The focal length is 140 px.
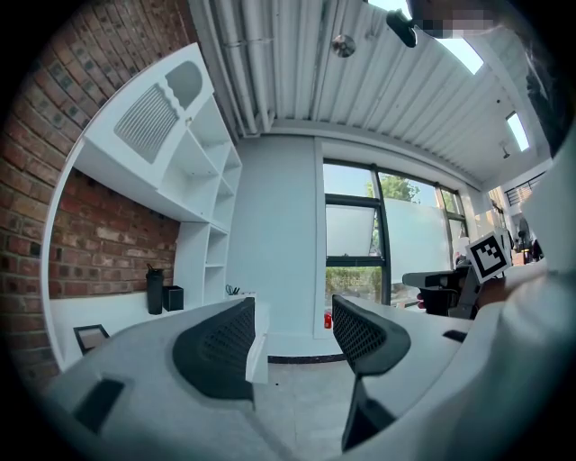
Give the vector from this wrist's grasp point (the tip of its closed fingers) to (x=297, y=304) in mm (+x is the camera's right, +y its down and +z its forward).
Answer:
(55, 631, 1064)

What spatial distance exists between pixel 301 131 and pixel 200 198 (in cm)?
155.9

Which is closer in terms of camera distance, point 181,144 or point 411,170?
point 181,144

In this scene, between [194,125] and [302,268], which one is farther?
[302,268]

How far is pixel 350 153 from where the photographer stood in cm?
175.3

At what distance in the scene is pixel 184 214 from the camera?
23.79 inches

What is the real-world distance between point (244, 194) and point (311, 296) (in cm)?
124.6

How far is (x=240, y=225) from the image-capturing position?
1326 millimetres

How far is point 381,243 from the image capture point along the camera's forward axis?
1.681 m

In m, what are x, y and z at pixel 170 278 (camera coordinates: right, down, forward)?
(-0.801, 0.317, 0.709)

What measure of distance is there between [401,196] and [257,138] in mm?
2408

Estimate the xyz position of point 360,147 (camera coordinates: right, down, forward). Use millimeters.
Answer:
(992, -1196, 1635)

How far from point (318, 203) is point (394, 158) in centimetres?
158.8

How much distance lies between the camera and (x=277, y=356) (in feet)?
3.418

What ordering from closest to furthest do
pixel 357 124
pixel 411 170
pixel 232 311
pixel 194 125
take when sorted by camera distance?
pixel 232 311, pixel 194 125, pixel 357 124, pixel 411 170

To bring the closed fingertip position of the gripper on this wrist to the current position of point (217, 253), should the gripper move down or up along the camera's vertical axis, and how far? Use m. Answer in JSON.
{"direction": "down", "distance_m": 0.117}

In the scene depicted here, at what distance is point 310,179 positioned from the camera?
1484mm

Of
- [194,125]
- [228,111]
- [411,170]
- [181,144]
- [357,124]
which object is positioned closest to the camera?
[181,144]

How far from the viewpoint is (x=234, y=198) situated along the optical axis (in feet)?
3.523

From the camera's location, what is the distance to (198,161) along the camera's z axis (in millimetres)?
648

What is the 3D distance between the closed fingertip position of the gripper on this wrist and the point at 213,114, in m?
1.048

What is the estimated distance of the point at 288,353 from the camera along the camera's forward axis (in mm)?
1051

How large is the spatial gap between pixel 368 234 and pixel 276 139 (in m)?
1.791

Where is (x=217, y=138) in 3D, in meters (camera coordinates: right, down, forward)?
(-0.537, -0.683, 0.815)

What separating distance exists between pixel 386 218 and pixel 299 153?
1.483m

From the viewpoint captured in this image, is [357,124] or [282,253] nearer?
[282,253]

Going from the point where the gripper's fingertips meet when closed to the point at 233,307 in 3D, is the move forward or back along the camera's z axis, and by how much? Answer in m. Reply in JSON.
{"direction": "back", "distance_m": 0.037}
